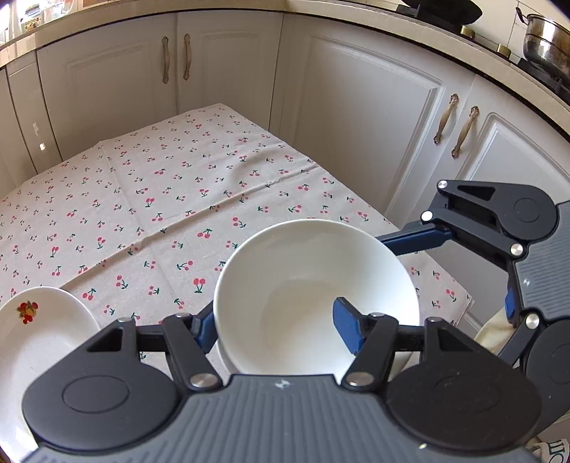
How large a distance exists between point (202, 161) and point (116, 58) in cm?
45.6

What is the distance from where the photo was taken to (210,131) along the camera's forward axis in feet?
1.477

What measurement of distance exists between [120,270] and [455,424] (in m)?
0.300

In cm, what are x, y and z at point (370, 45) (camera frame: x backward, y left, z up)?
(-53.9, -23.4, 51.7)

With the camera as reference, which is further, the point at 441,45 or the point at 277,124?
the point at 277,124

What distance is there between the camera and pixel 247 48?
0.690 metres

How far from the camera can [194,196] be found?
13.17 inches

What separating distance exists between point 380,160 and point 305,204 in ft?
1.624

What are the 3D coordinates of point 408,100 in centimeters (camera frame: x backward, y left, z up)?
(-55.8, -32.3, 35.6)

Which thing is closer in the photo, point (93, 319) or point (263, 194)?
point (93, 319)

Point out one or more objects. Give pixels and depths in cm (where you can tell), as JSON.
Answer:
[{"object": "fruit motif", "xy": [26, 311]}, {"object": "top bowl", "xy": [314, 270], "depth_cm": 17.5}, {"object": "steel pot", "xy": [545, 42]}]

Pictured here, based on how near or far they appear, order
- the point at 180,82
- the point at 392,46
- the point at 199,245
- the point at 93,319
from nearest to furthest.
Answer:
the point at 93,319
the point at 199,245
the point at 392,46
the point at 180,82

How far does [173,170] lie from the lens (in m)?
0.366

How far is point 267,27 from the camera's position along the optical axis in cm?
66.7

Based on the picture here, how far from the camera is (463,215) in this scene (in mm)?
140

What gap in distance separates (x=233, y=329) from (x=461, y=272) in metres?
0.753

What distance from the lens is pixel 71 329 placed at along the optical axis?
0.183 meters

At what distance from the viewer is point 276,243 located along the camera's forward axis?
16.2 cm
